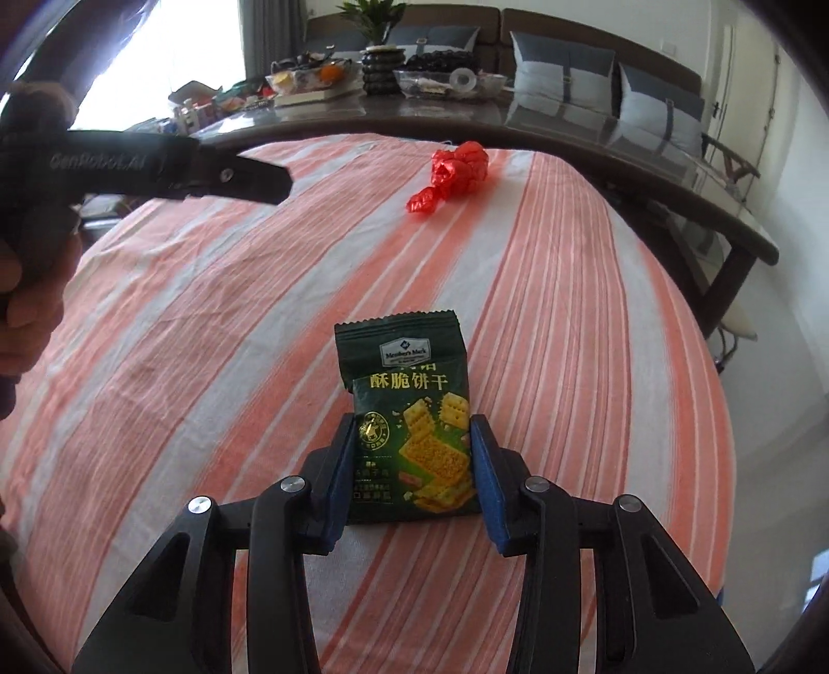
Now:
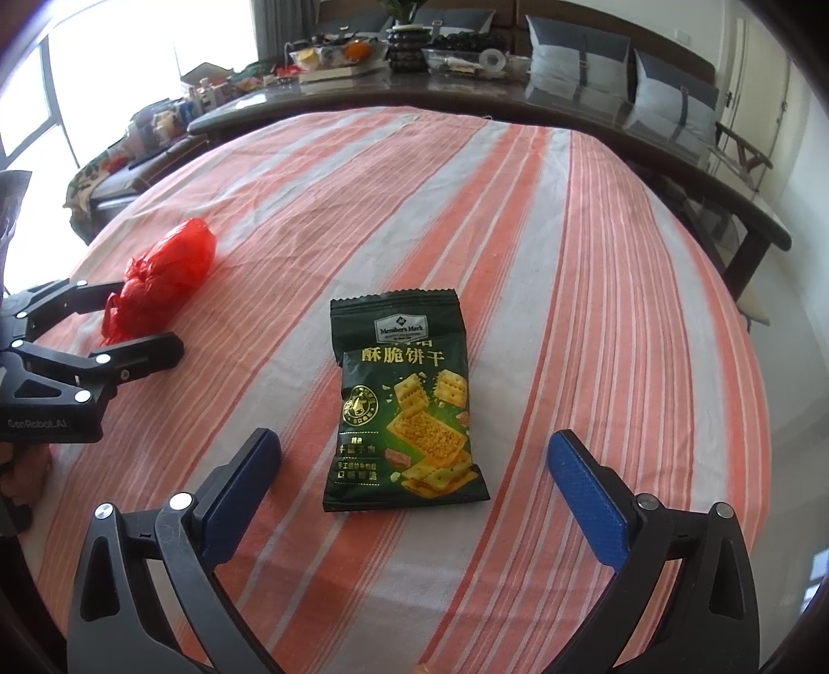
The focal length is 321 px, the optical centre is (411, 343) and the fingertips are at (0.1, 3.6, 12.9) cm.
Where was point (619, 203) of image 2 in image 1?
[572, 234]
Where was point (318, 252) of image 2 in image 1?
[240, 307]
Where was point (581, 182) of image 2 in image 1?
[532, 212]
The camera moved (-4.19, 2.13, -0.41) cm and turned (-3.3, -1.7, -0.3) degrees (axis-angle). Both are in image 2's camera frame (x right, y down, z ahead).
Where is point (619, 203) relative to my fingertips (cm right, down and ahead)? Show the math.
In image 1: (572, 234)
Lens distortion: too large to triangulate
Estimated depth ≈ 19.9 cm
Right of the camera ≈ 16.7 cm
Down from the camera ≈ -11.2 cm
From the fingertips = (right, down, depth) − fingertips = (16.7, -11.2, 19.9) − (0.1, 3.6, 12.9) = (16.6, -14.8, 7.0) cm
Between the fingers? no
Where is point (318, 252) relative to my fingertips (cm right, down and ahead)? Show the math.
In image 1: (240, 307)
Lens distortion: too large to triangulate
Estimated depth ≈ 17.1 cm
Right of the camera ≈ -5.3 cm
Down from the camera ≈ -5.1 cm
From the fingertips = (right, down, depth) − fingertips = (-5.3, -5.1, 17.1) − (0.1, 3.6, 12.9) = (-5.4, -8.7, 4.2) cm
Between the fingers? no
